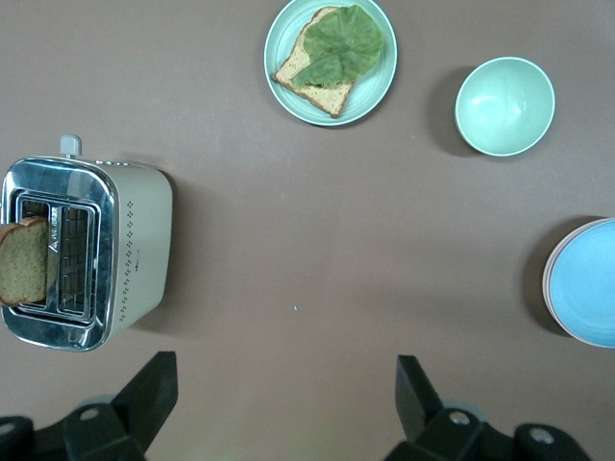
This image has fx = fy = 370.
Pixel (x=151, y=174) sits 56 cm from the camera.
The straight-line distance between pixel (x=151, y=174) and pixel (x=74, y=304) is 21 cm.
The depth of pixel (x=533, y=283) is 60 cm.
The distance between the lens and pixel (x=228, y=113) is 60 cm.
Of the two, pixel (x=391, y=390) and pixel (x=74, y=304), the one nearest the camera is pixel (x=74, y=304).
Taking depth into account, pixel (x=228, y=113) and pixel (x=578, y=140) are 55 cm apart.
